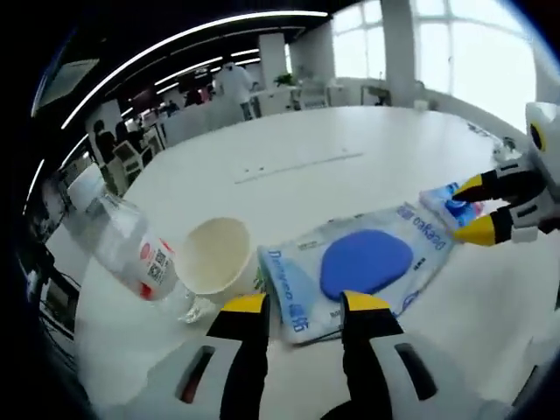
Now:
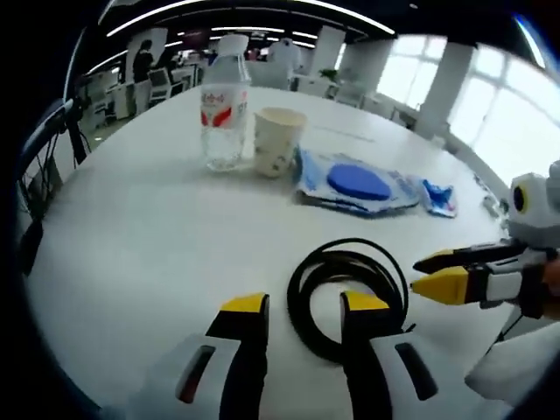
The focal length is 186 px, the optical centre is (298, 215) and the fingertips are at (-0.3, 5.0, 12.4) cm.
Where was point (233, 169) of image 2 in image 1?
[200, 315]
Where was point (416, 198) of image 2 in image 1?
[446, 244]
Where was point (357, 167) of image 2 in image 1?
[357, 233]
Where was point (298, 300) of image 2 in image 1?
out of view
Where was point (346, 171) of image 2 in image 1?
[343, 251]
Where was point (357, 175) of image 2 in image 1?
[361, 249]
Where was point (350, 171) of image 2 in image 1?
[349, 246]
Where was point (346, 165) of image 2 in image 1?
[341, 240]
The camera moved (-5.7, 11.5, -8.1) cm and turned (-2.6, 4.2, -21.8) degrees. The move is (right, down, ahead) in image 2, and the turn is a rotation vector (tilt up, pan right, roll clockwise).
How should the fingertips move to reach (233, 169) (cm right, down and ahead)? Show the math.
Match in image 1: (200, 315)
Lens distortion: too large to triangulate
Estimated depth ≈ 23.8 cm
Right of the camera ≈ -8.9 cm
Down from the camera ≈ -6.3 cm
From the fingertips = (right, down, depth) - fingertips = (-8.9, -6.3, 23.8) - (-0.3, 5.0, 12.4) = (-8.6, -11.3, 11.4) cm
Between the fingers? no
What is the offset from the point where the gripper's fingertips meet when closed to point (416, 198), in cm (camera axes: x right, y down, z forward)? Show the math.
Match in image 1: (446, 244)
Lens distortion: too large to triangulate
Estimated depth ≈ 26.1 cm
Right of the camera ≈ 19.6 cm
Down from the camera ≈ -2.9 cm
From the fingertips = (right, down, depth) - fingertips = (19.6, -2.9, 26.1) - (-0.3, 5.0, 12.4) = (19.9, -7.9, 13.7) cm
Between the fingers? no
